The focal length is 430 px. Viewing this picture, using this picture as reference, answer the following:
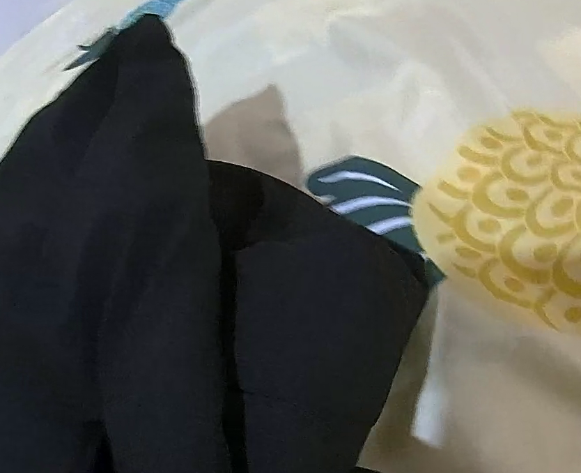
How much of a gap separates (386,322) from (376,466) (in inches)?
1.83

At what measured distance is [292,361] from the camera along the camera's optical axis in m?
0.10

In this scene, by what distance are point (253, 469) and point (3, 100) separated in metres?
0.60

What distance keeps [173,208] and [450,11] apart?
0.21 metres

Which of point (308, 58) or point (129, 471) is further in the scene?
point (308, 58)

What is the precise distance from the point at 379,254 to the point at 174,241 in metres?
0.06

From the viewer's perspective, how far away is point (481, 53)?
0.19 m

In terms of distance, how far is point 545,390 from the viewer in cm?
10.8

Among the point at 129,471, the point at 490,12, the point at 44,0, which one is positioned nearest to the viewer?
the point at 129,471

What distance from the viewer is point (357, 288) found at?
11.7 cm

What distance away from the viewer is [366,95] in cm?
20.7

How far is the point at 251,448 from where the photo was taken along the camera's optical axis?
8.8 cm

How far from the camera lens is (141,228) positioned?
0.11 m

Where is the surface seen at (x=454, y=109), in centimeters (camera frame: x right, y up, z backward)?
(7.6, 6.0, -18.1)

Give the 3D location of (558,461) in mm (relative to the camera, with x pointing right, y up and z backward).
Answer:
(83, -58, -96)

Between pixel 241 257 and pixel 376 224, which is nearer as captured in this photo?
pixel 241 257

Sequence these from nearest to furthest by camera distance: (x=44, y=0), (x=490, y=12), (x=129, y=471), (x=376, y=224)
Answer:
(x=129, y=471) → (x=376, y=224) → (x=490, y=12) → (x=44, y=0)

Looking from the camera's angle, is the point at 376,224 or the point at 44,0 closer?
the point at 376,224

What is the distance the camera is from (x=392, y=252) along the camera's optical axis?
134mm

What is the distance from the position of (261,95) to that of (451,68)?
0.357 feet

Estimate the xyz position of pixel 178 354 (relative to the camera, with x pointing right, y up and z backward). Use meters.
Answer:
(-0.026, -0.027, -0.093)

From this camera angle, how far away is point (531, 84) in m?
0.17

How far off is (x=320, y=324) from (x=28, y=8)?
70.1 centimetres
